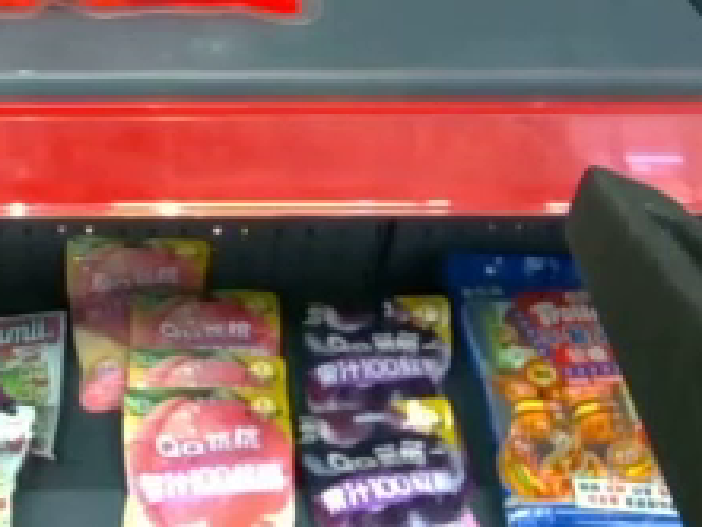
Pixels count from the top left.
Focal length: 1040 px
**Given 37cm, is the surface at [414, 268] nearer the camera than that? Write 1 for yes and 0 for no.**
0

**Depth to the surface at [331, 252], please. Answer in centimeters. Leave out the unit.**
83.2

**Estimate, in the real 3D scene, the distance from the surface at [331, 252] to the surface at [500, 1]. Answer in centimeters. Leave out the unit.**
42.8

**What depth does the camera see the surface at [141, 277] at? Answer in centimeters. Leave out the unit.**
80.5

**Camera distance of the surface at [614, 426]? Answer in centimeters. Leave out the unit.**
77.4

